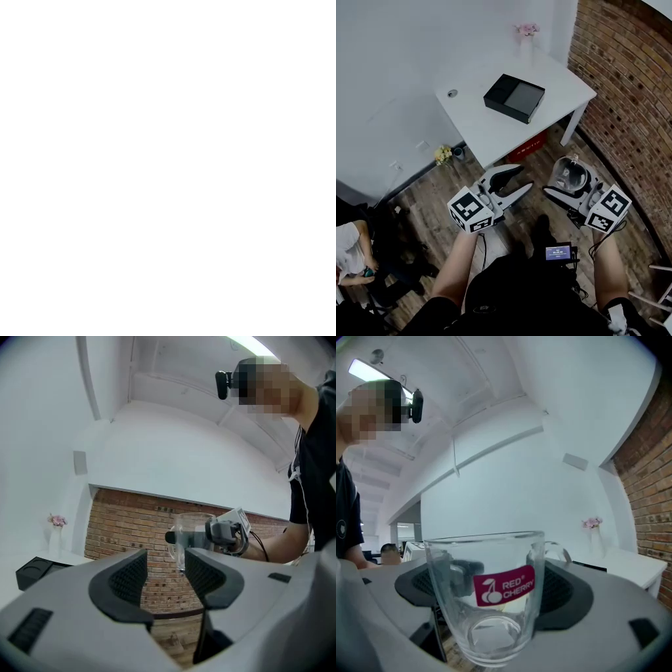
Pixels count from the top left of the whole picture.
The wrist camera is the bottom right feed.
The surface at (443, 452) is how far from the camera?

~142 centimeters

camera to the surface at (541, 507) distance pls

~90 centimeters

Can you tell how far the surface at (566, 492) is from the camera?

~85 centimeters

Identify whichever of the surface at (567, 446) and the surface at (424, 459) lies farther from the camera.

The surface at (424, 459)

What's the camera's distance to the surface at (571, 508)?

~81 centimeters

How much distance separates the camera from the surface at (426, 424)?

~135 centimeters

